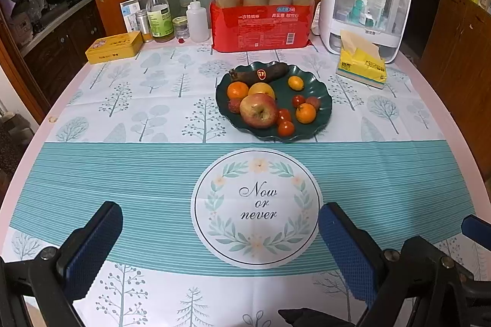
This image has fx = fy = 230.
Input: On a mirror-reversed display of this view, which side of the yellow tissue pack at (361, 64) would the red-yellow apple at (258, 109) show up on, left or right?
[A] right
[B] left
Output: [A]
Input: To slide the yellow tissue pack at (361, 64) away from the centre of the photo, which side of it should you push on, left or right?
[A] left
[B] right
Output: [A]
